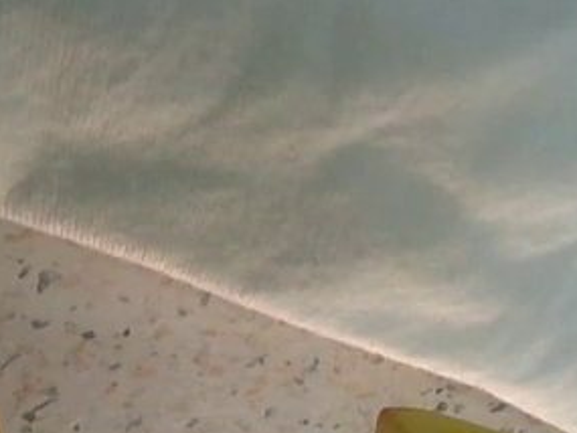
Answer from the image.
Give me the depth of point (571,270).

around 137 mm

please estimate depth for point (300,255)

around 111 mm

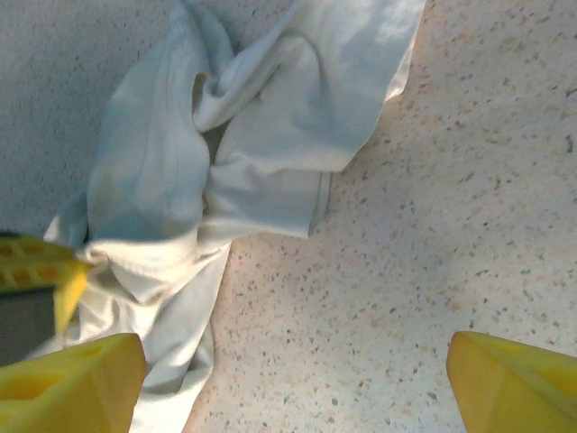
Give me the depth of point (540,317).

around 154 mm

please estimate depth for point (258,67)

around 191 mm

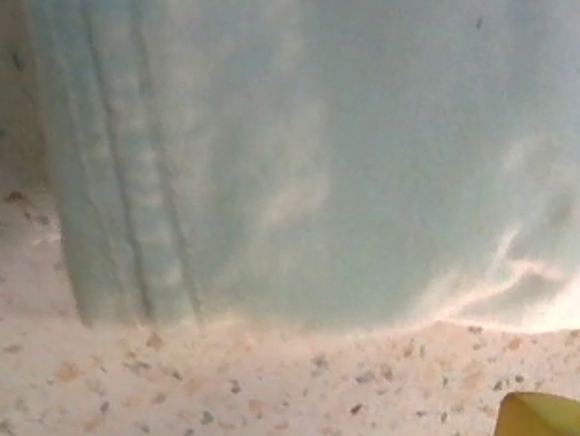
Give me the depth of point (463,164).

around 118 mm

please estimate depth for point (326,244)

around 116 mm

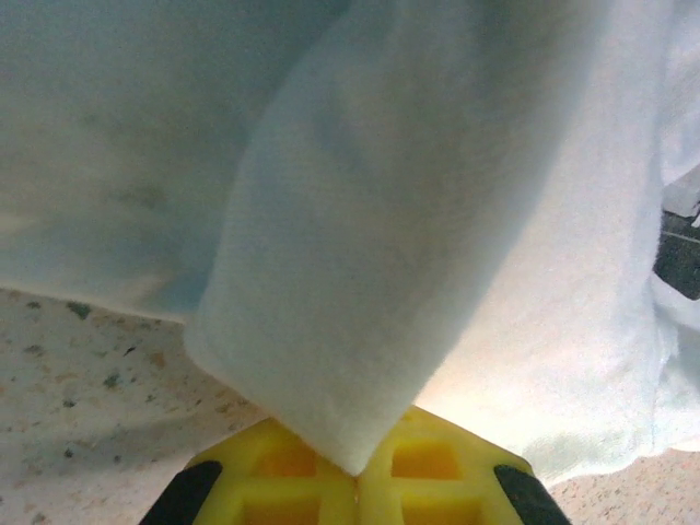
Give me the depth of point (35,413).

around 72 mm

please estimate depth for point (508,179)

around 72 mm

